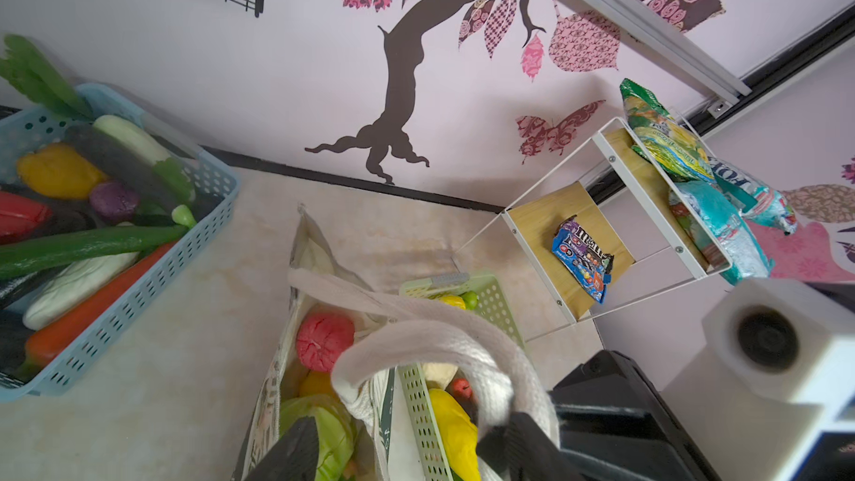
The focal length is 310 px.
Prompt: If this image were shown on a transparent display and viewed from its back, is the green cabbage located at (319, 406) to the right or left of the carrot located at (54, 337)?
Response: left

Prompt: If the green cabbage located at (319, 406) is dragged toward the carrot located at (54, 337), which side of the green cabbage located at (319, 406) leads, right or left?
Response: left

